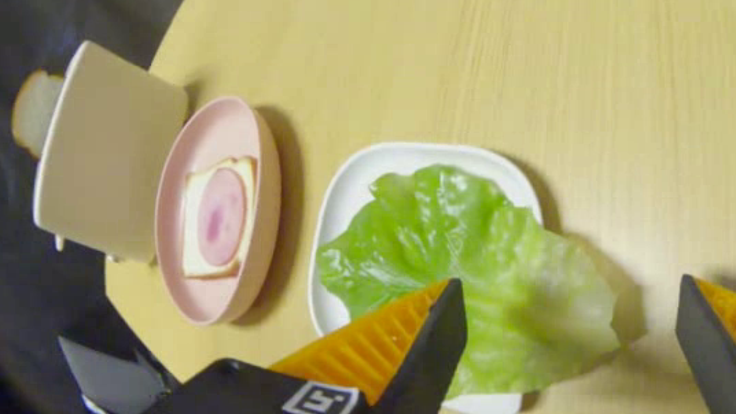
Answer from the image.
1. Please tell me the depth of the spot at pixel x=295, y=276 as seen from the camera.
11.7 in.
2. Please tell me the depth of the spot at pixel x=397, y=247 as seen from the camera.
8.4 in.
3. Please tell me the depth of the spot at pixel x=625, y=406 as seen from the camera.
5.7 in.
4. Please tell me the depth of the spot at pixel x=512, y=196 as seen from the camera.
7.3 in.
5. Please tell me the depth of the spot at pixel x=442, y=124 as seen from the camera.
9.2 in.
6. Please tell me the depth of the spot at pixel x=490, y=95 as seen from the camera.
8.6 in.
